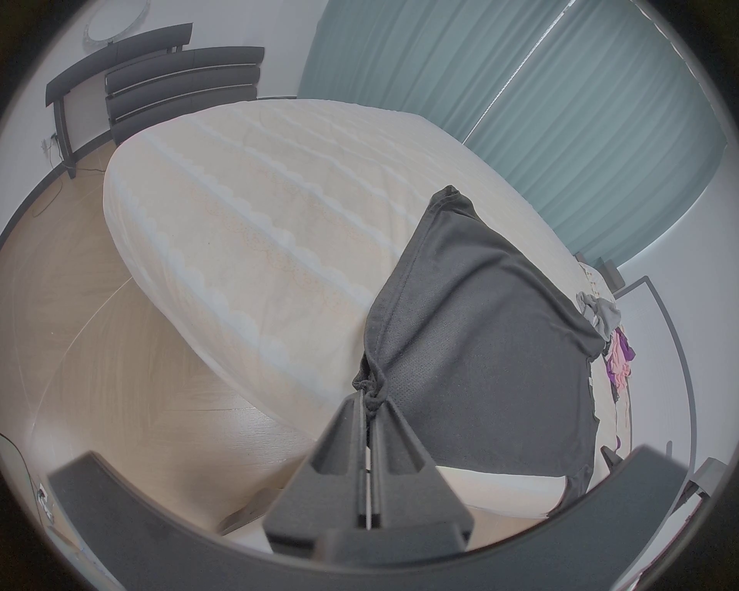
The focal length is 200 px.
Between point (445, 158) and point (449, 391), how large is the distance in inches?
25.30

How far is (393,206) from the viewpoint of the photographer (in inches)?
9.88

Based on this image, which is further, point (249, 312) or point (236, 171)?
point (236, 171)

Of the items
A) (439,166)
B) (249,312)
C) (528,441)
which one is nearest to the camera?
(249,312)

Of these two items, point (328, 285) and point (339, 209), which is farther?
point (339, 209)

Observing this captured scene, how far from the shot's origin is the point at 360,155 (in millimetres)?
293

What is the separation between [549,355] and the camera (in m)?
0.22

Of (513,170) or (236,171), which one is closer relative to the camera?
(236,171)

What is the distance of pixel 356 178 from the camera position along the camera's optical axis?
0.822ft

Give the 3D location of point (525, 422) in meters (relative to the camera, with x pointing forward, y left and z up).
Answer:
(0.160, -0.173, -0.140)

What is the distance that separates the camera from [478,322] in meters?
0.19

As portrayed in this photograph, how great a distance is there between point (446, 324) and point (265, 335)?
0.15m

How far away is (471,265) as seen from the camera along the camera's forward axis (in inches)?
8.56

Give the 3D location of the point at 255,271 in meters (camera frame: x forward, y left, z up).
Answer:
(0.141, 0.088, 0.019)

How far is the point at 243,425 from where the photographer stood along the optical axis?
15.03 inches

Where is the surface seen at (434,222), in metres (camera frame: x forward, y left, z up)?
(0.243, -0.085, 0.095)

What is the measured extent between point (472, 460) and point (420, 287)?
165mm

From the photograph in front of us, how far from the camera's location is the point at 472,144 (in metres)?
1.15

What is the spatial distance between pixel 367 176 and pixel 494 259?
0.22 metres

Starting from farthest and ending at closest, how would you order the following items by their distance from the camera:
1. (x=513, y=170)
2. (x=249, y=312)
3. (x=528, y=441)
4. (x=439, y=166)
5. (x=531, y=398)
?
(x=513, y=170) > (x=439, y=166) > (x=531, y=398) > (x=528, y=441) > (x=249, y=312)

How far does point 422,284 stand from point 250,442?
529 mm

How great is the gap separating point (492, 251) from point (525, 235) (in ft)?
1.24

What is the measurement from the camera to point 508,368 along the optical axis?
0.18m
